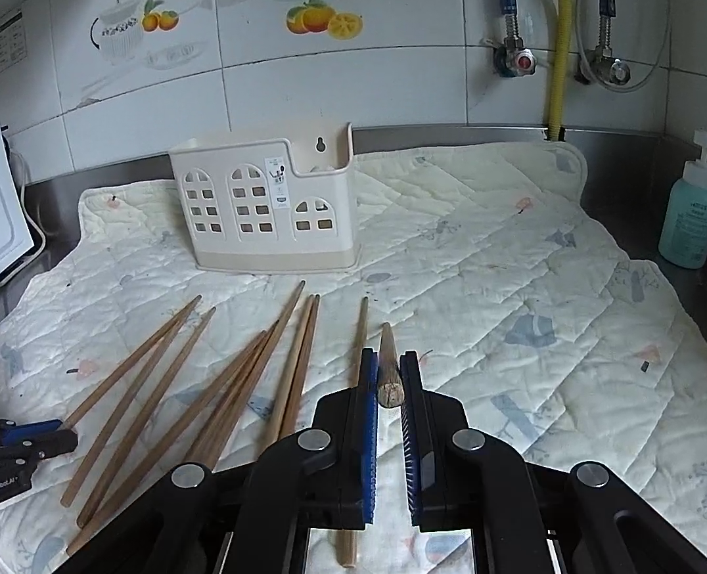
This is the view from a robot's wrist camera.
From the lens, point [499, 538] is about 5 cm away.
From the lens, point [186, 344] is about 33 cm away.
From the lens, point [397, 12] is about 43 cm away.
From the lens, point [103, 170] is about 56 cm away.
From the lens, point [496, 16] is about 41 cm away.
